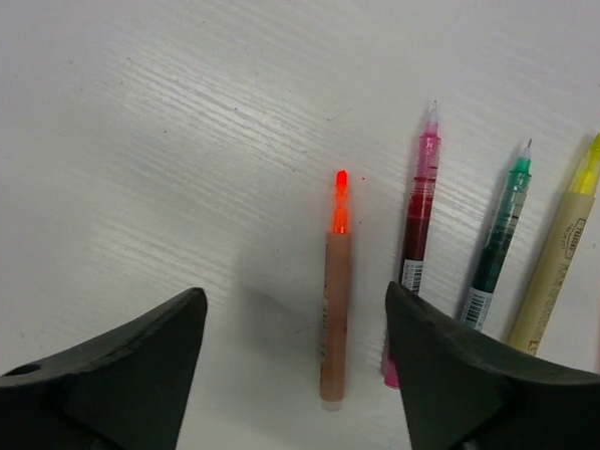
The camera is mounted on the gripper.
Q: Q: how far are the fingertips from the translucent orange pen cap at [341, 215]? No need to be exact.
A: 0.04 meters
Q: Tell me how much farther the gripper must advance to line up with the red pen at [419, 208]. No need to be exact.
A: 0.03 meters
